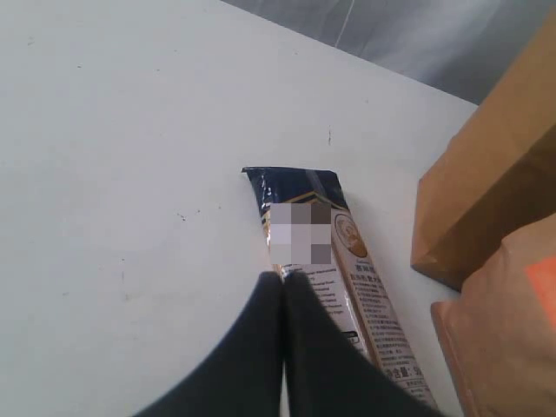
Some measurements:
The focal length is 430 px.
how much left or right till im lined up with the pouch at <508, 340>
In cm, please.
right: 15.2
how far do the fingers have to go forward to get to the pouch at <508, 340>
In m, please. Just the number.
0.133
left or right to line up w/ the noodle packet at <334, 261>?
right
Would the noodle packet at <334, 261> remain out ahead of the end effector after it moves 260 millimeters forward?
no
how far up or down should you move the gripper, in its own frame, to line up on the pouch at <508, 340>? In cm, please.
down: 12.3
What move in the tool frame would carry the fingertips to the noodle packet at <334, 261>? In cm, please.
right: 4.3; down: 9.6; forward: 18.7
